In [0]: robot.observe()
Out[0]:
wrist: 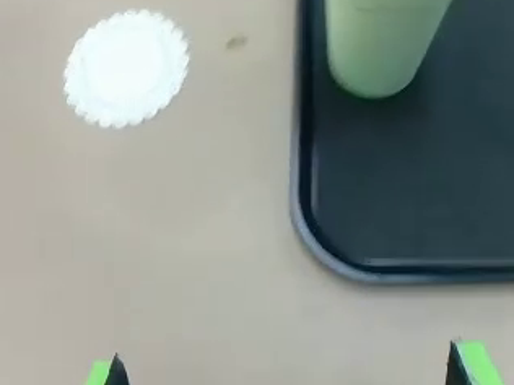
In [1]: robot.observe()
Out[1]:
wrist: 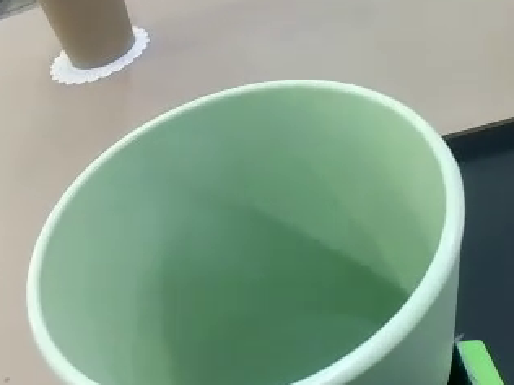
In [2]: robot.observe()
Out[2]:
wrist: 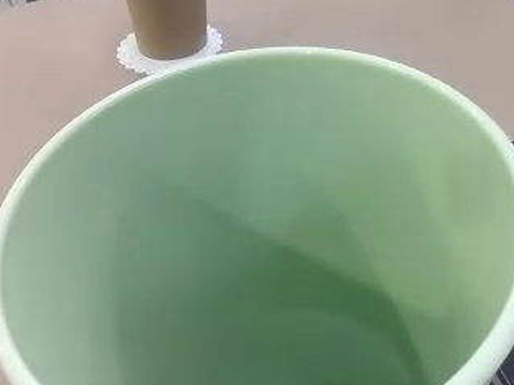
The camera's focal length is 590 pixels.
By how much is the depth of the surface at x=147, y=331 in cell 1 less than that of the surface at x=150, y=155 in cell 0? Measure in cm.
27.5 cm
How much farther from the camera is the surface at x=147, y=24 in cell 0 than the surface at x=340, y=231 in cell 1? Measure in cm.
30.0 cm
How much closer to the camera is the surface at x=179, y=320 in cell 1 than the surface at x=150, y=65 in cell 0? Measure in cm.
28.7 cm
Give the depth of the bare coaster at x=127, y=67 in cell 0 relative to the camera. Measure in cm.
43.2 cm
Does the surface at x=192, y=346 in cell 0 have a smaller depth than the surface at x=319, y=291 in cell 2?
No
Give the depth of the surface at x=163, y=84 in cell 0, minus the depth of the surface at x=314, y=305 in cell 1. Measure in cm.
26.4 cm
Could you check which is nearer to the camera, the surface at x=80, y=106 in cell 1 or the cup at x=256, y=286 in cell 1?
The cup at x=256, y=286 in cell 1
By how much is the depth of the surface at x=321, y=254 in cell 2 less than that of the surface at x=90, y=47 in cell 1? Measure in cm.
34.9 cm
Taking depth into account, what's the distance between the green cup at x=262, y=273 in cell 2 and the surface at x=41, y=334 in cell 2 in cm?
6.6 cm
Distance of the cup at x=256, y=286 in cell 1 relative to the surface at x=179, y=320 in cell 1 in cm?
2.4 cm
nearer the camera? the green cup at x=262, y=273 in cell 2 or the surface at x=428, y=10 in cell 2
The green cup at x=262, y=273 in cell 2
